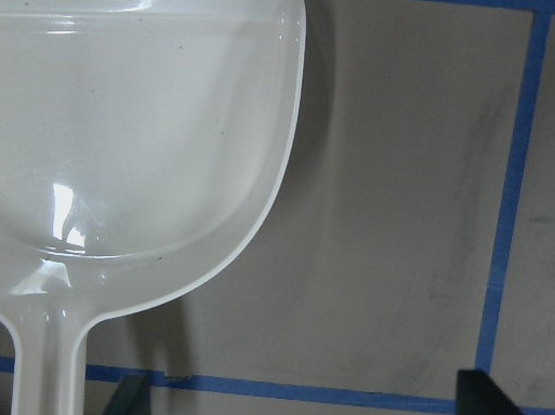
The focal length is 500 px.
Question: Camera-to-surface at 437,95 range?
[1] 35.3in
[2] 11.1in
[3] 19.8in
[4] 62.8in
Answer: [2] 11.1in

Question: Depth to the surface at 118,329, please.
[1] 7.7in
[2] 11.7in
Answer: [2] 11.7in

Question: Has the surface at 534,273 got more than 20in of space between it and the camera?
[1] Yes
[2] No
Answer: [2] No

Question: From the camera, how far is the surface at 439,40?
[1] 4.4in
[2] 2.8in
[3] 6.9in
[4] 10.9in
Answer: [4] 10.9in

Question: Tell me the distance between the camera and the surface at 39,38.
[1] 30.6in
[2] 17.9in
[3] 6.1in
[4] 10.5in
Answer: [4] 10.5in

